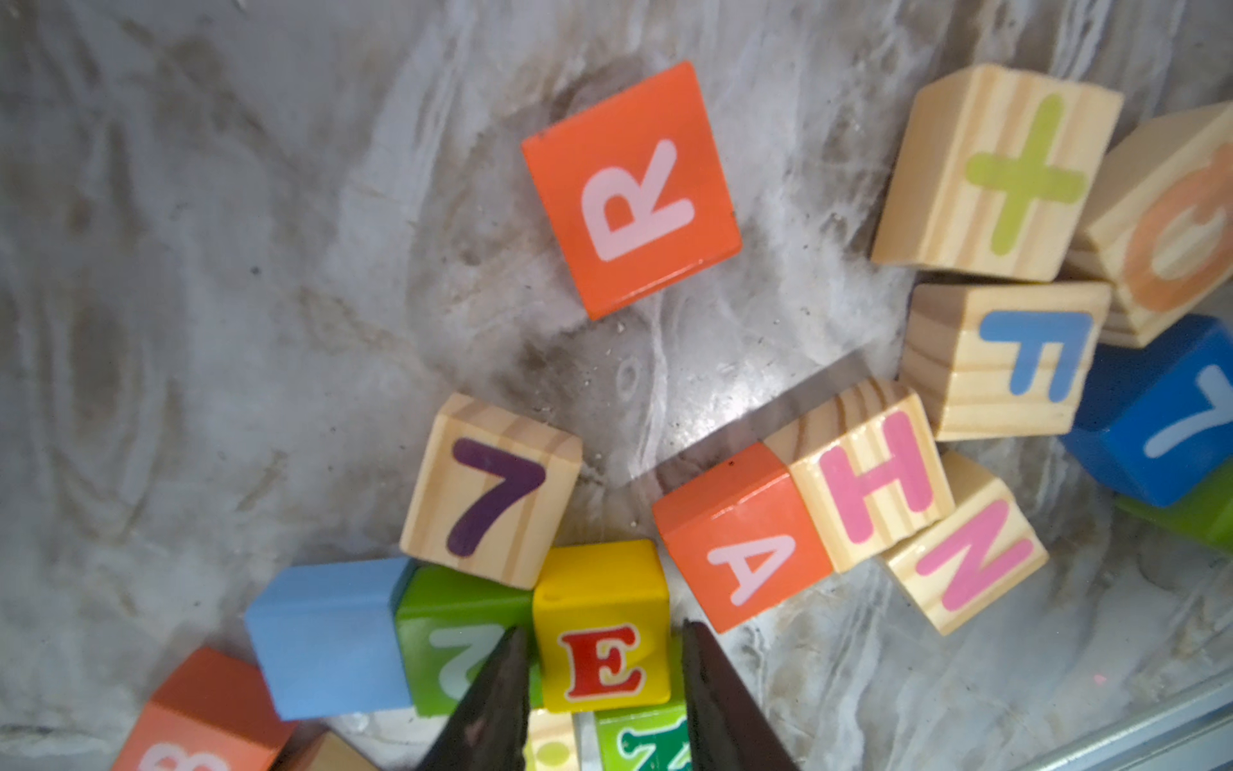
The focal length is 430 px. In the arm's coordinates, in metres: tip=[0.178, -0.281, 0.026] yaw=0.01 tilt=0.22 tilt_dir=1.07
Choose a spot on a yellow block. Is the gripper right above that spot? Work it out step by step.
Yellow block: at (601, 590)
Going straight down, the gripper lands at: (610, 646)
Offset right in the picture ~ -0.003 m
Offset up in the picture ~ 0.014 m
Picture right, in the arm's axes = (cos(yaw), sin(yaw)) = (cos(0.01), sin(0.01)) = (1.000, 0.010)
Picture up, in the arm's axes = (-sin(yaw), cos(yaw)) = (-0.010, 1.000)
Move = offset right * picture right + offset up * picture up = -0.003 * (1.000, 0.010) + 0.014 * (-0.010, 1.000) = (-0.003, 0.014) m
Goal = tip + move = (0.178, -0.281) + (-0.003, 0.014) = (0.175, -0.267) m
Length of the move = sqrt((-0.003)**2 + 0.014**2) = 0.014 m
Lined up (within 0.02 m)? 0.014 < 0.02, so yes
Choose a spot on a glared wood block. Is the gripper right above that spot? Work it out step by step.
Glared wood block: at (498, 469)
Going straight down, the gripper lands at: (610, 646)
Offset right in the picture ~ -0.023 m
Offset up in the picture ~ 0.039 m
Picture right, in the arm's axes = (cos(yaw), sin(yaw)) = (cos(0.01), sin(0.01)) = (1.000, 0.010)
Picture up, in the arm's axes = (-sin(yaw), cos(yaw)) = (-0.010, 1.000)
Move = offset right * picture right + offset up * picture up = -0.023 * (1.000, 0.010) + 0.039 * (-0.010, 1.000) = (-0.023, 0.039) m
Goal = tip + move = (0.178, -0.281) + (-0.023, 0.039) = (0.155, -0.242) m
Length of the move = sqrt((-0.023)**2 + 0.039**2) = 0.045 m
Lined up (within 0.02 m)? 0.045 >= 0.02, so no
